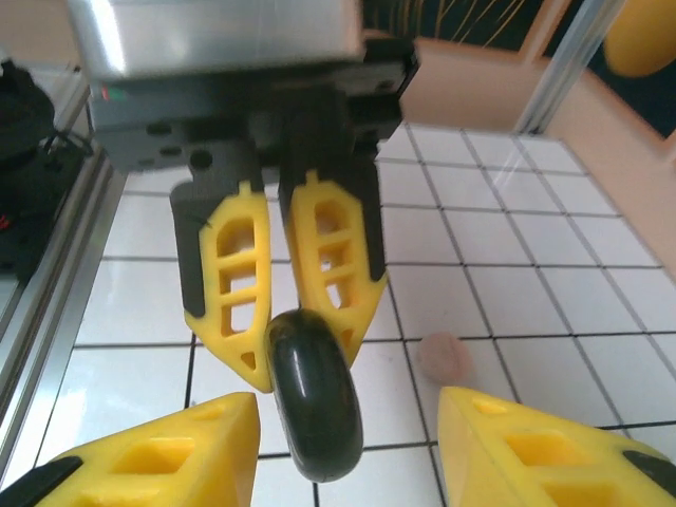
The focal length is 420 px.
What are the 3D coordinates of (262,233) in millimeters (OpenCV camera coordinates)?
(-22, -7, 120)

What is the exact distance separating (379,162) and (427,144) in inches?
4.25

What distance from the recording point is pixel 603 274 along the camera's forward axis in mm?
536

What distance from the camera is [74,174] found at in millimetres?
477

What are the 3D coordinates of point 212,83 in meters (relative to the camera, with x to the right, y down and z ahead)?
(-0.034, -0.047, 0.113)

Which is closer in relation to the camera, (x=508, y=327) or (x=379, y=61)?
(x=379, y=61)

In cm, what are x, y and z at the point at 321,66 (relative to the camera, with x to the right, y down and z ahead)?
(-0.4, -5.4, 11.6)

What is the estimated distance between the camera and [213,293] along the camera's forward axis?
118mm

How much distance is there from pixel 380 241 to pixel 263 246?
0.036 metres

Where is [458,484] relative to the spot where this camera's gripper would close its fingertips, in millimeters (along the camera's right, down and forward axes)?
(21, 8, -15)

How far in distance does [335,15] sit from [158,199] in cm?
43.2

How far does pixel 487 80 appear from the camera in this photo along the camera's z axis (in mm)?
738

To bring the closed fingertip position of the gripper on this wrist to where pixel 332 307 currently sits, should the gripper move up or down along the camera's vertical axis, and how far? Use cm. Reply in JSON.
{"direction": "up", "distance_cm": 1.9}

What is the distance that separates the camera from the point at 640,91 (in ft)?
1.982

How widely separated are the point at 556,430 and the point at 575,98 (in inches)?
32.27

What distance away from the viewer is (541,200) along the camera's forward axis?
620 millimetres

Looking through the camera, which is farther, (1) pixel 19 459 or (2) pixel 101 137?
(1) pixel 19 459

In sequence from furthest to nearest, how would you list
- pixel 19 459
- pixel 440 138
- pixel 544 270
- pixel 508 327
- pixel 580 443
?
1. pixel 440 138
2. pixel 544 270
3. pixel 508 327
4. pixel 19 459
5. pixel 580 443

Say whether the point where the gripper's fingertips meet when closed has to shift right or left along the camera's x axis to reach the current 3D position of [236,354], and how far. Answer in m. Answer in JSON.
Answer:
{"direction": "left", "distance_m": 0.032}

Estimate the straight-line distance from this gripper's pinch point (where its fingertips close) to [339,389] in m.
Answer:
0.010

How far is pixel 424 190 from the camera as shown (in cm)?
58.5

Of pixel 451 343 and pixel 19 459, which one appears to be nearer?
pixel 19 459

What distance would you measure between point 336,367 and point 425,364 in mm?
307

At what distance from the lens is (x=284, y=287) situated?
1.420 ft

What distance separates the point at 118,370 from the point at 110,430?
0.050m

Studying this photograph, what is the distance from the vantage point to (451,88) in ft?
2.425

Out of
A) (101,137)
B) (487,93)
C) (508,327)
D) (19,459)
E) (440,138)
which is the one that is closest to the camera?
(101,137)
